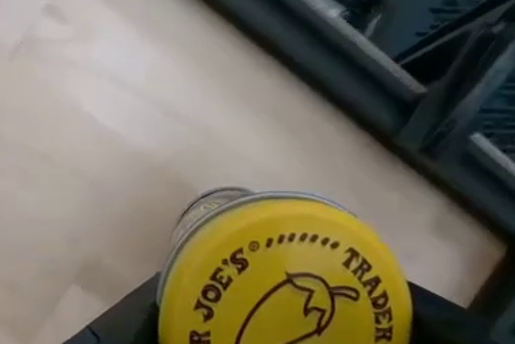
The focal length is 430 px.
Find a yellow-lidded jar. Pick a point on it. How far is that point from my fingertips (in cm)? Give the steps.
Where the fingertips would meet: pixel (274, 291), depth ≈ 10.9 cm
Yellow-lidded jar: pixel (287, 308), depth ≈ 7.7 cm
Forward = object depth − fingertip depth = 7.7 − 10.9 = -3.2 cm
Right of the fingertips ≈ -0.1 cm
Down from the fingertips ≈ -0.2 cm
Total distance = √(forward² + right² + down²) = √((-3.2)² + (-0.1)² + (-0.2)²) = 3.2 cm
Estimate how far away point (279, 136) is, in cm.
18.1
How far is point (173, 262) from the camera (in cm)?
8.2
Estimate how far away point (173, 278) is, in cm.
7.7
